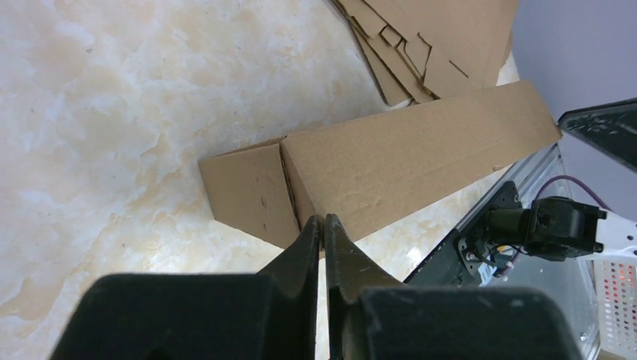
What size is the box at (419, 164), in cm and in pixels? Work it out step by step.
Real span ≈ 31.8 cm
Endpoints: (213, 212), (560, 132)
Apparent span = √((560 − 213)² + (212 − 132)²) = 356 px
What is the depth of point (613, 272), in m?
0.809
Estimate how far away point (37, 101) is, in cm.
24.7
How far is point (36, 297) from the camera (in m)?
0.246
